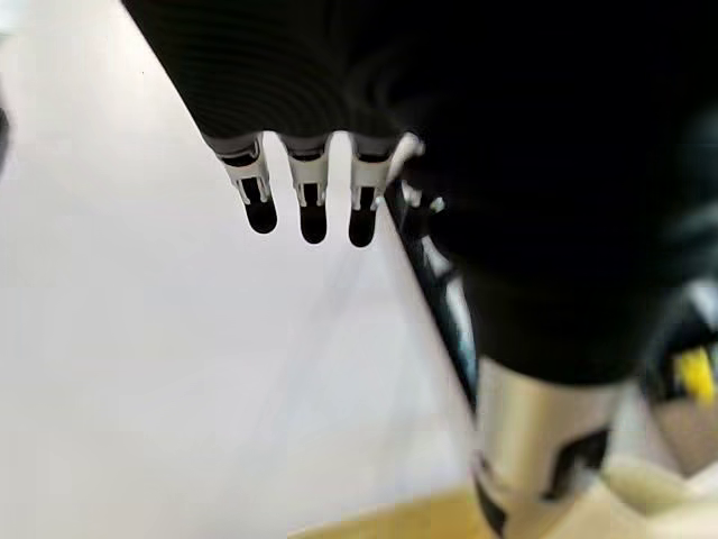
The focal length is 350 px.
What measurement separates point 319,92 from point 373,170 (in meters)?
0.066

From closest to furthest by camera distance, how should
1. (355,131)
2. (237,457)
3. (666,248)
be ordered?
(666,248), (355,131), (237,457)

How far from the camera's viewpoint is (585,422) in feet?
0.214

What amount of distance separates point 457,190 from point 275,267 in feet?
1.350

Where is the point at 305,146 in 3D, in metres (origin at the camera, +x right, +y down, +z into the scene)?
(-0.018, -0.042, 0.103)

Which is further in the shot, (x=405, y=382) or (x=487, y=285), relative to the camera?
(x=405, y=382)

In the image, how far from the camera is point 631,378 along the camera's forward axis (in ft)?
0.201

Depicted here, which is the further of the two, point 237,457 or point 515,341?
point 237,457

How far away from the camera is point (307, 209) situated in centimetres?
19.1

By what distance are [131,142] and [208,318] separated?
262mm

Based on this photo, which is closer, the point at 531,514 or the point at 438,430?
the point at 531,514

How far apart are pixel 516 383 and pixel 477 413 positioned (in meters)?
0.430

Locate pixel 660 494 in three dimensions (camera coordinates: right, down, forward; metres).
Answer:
(0.233, 0.161, 0.274)

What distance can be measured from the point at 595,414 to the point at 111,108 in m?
0.604

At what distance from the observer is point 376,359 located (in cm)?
44.1

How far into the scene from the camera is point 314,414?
1.231 feet

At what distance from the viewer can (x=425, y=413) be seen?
0.427 metres

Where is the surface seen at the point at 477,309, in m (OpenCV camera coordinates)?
(0.020, 0.003, 0.064)

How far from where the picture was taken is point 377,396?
1.356 ft

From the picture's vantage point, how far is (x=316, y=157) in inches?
6.14

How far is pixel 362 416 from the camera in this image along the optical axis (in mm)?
394

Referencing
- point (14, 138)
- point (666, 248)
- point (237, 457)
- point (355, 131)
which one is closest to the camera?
point (666, 248)
